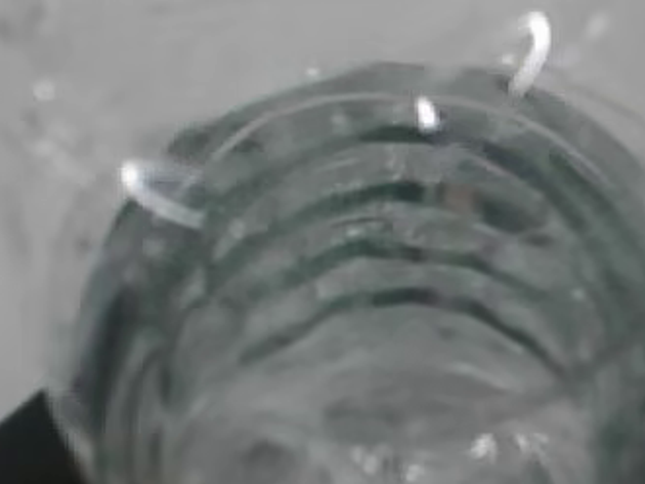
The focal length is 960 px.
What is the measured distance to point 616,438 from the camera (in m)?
0.108

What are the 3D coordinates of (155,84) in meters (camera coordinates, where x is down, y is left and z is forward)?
(-0.046, 0.049, 0.283)

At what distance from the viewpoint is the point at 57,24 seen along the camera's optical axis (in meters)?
0.304

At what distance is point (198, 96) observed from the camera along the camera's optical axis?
11.01 inches

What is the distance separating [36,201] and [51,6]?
0.093 meters

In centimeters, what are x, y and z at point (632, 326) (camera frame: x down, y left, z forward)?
(0.9, -3.3, 10.2)

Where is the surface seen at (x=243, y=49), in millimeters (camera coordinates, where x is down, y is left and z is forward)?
(-59, 25, 294)

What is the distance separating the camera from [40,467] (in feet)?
0.274

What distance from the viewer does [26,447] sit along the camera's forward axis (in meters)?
0.087

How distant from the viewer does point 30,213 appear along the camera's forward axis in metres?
0.243

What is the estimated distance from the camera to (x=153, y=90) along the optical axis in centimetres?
28.1

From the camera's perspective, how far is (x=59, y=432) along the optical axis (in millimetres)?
89

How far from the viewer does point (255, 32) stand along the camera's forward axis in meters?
0.300
